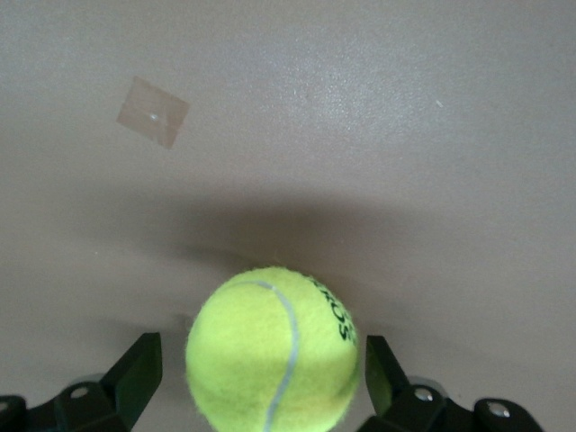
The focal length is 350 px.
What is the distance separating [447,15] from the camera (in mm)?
142

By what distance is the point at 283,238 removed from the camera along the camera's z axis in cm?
16.4

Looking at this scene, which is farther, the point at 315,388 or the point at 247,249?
the point at 247,249

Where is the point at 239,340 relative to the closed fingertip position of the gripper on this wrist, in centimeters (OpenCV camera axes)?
(-0.7, -1.7, -4.2)

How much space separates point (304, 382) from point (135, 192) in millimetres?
114

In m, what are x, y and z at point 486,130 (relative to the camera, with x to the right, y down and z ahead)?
(0.084, -0.037, 0.148)

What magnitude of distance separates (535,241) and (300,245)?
0.105m

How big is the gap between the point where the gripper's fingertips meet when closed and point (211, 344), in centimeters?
4.4

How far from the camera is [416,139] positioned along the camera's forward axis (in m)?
0.151

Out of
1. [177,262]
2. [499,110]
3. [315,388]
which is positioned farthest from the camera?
[177,262]

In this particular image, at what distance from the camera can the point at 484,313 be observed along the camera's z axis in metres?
0.159

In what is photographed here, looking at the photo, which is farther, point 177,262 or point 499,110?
point 177,262

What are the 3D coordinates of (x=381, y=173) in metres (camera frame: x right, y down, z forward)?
(0.040, -0.020, 0.154)

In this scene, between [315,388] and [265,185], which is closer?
[315,388]

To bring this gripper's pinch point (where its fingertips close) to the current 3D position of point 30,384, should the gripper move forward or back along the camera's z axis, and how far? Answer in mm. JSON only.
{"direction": "forward", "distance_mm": 19}

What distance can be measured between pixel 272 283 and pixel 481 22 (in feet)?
0.446

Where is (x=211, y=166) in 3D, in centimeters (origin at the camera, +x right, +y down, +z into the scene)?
(-3.6, -2.4, 16.0)

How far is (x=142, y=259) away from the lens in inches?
6.65

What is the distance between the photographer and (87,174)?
0.165m

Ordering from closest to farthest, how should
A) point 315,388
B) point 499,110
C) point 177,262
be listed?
point 315,388, point 499,110, point 177,262

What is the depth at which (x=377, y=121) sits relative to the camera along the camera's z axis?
0.151 meters

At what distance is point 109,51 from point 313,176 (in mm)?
108

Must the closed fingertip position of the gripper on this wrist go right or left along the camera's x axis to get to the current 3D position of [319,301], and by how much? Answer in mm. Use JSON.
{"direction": "right", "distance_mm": 22}

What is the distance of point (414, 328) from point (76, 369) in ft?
0.565

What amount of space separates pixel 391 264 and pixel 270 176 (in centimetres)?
6.8

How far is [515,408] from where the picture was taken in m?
0.096

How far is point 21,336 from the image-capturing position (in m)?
0.179
